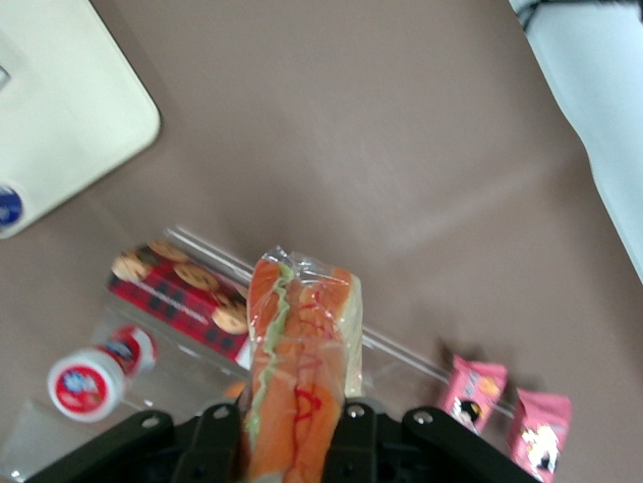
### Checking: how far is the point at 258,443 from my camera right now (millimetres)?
106

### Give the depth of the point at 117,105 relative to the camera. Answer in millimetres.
455

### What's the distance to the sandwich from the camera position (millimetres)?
129

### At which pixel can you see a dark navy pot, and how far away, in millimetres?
Dark navy pot not visible

